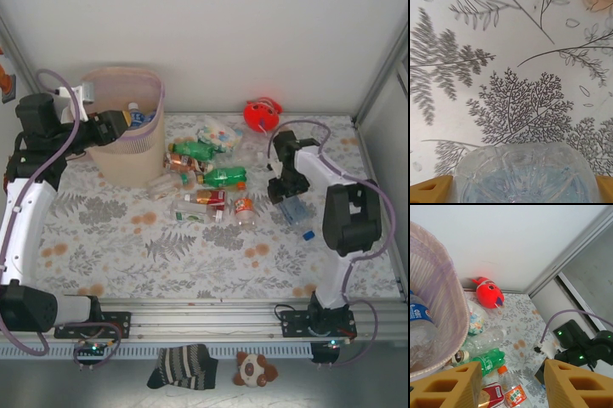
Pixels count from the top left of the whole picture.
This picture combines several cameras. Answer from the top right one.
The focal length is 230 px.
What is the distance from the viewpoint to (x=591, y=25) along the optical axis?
4.59 inches

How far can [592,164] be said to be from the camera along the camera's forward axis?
152 mm

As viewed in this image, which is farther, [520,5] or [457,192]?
[520,5]

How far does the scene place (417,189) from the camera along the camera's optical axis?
80 millimetres

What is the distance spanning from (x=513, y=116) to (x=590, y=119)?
48mm

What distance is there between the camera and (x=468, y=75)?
12.4 centimetres

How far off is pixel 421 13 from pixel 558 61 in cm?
7.2

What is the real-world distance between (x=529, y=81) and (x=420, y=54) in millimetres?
58

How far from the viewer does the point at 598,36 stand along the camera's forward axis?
11.9cm

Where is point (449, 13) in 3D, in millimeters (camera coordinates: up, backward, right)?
(42, -111, -29)

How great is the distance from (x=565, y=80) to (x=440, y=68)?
0.07 m

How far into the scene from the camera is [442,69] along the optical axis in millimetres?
122

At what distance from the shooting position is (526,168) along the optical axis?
8.7 centimetres

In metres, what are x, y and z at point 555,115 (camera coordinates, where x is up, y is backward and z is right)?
(-0.008, -0.136, 0.026)

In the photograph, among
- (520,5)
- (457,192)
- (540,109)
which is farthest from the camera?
(540,109)

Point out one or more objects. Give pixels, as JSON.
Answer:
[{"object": "clear bottle", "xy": [524, 192]}]

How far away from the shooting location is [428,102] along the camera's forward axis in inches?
5.05
